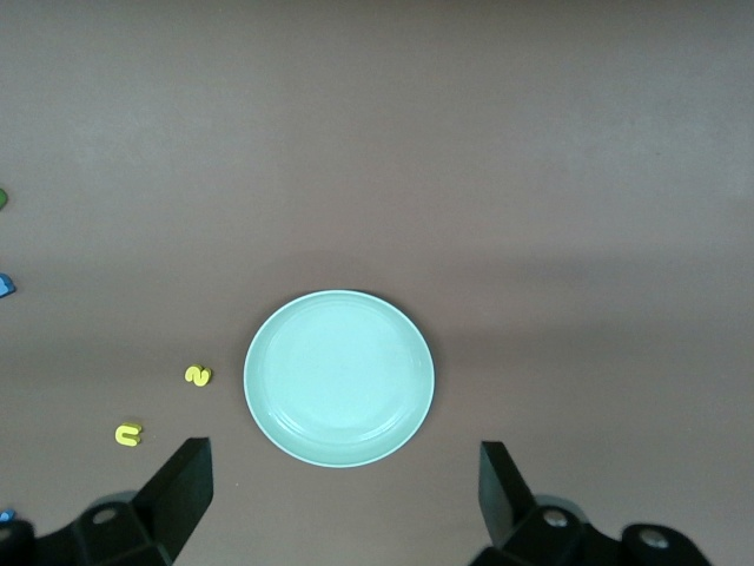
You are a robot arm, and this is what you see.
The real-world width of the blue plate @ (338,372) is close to 7.8 in.
